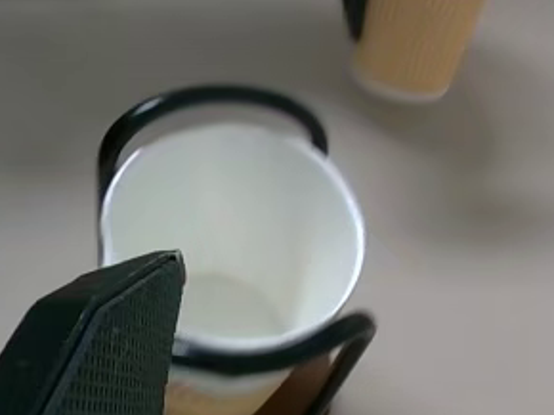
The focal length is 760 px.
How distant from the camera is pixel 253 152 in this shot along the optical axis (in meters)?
0.231

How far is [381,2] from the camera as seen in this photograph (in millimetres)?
344

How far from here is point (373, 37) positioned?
0.360 meters

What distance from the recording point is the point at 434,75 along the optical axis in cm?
37.2

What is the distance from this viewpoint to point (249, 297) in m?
0.279

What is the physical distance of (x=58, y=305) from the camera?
0.082 m

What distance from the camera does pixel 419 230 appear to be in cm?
34.3

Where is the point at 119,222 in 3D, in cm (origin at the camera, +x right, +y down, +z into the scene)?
(-4.2, 0.4, 21.2)

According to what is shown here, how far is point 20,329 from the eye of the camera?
0.079 meters

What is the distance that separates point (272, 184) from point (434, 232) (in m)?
0.130

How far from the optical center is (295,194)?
0.237 metres

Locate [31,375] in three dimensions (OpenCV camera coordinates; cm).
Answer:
(-2.2, 1.5, 7.1)

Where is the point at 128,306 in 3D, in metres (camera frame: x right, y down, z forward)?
(-0.016, 0.011, 0.086)
